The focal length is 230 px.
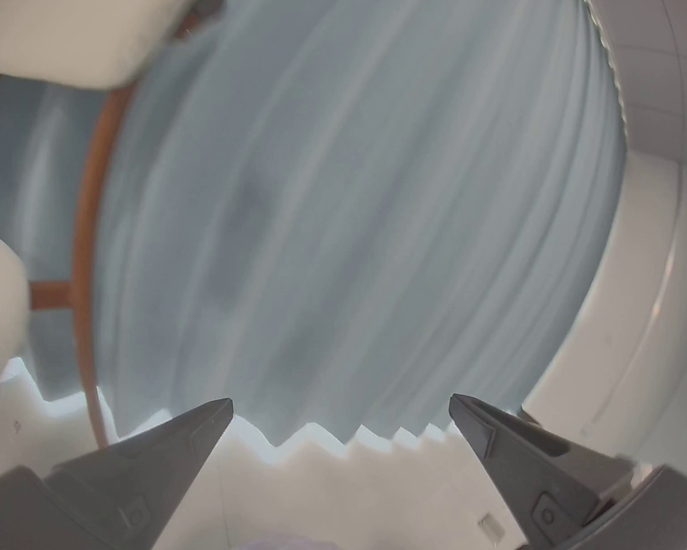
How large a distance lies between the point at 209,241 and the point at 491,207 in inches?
25.17

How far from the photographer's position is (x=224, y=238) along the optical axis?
369 mm

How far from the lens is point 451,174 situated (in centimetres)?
45.0

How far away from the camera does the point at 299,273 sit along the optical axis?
0.448 m

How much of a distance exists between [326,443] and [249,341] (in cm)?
50.8

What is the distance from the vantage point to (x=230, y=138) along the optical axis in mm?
309

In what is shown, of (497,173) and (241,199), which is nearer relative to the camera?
(241,199)

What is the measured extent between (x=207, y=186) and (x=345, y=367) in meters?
0.512

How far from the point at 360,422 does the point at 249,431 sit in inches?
13.49

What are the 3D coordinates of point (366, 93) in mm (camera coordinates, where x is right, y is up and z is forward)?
(42, 317, 345)

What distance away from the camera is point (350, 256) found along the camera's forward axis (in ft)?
1.527

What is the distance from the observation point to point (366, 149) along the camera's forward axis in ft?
1.278

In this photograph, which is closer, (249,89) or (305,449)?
(249,89)

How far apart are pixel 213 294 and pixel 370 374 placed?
1.535ft

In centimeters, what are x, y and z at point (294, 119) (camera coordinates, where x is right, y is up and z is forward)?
(-7.5, 24.7, 32.5)

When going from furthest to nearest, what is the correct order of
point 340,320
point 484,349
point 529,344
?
point 529,344, point 484,349, point 340,320

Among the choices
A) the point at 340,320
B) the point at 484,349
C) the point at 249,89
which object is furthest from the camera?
the point at 484,349

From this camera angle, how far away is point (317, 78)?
31.3 cm

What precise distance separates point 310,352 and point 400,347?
0.817 ft

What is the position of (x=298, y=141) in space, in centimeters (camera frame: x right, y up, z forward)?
(-6.9, 20.9, 33.2)

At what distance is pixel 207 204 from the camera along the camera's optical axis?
337 millimetres

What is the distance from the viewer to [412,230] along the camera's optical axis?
0.453 m
